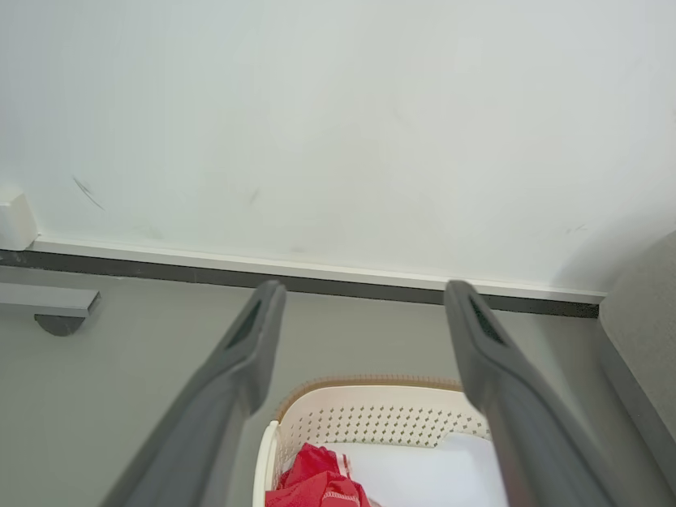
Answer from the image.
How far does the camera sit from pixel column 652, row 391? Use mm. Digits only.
538
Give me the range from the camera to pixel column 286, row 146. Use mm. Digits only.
605
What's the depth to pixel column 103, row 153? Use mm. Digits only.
613
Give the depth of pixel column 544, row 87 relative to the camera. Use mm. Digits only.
550
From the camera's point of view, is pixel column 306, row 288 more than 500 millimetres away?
Yes
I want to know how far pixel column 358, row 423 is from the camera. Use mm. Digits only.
498
